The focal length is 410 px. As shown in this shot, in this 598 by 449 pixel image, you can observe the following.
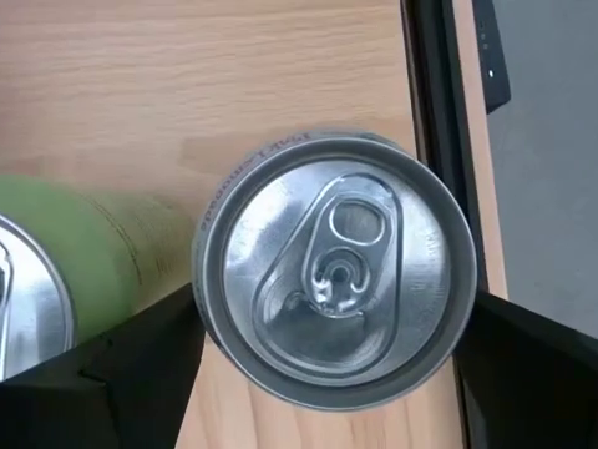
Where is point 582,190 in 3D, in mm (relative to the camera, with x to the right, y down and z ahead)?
(742, -90, 1065)

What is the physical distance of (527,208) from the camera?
1.056 meters

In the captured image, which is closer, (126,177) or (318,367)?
(318,367)

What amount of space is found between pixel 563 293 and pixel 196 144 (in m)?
1.161

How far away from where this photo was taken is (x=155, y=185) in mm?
204

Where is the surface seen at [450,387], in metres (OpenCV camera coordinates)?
(0.096, 0.104, 0.258)

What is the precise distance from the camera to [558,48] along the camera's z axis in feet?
3.465

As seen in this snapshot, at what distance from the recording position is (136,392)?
0.067 metres

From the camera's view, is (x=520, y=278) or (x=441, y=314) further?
(x=520, y=278)

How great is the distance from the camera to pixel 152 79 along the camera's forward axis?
20.4cm

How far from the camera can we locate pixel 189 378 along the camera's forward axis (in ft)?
0.298

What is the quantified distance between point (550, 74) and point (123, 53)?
1.170m

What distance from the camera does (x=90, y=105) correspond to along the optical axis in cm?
20.2

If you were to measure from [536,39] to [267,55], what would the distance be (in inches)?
44.38

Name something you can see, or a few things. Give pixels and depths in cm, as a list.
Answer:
- silver-topped can [333,287]: 8.7 cm
- light-green can [85,243]: 8.9 cm

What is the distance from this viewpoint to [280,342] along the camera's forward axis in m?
0.087

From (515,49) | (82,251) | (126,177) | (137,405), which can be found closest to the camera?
(137,405)
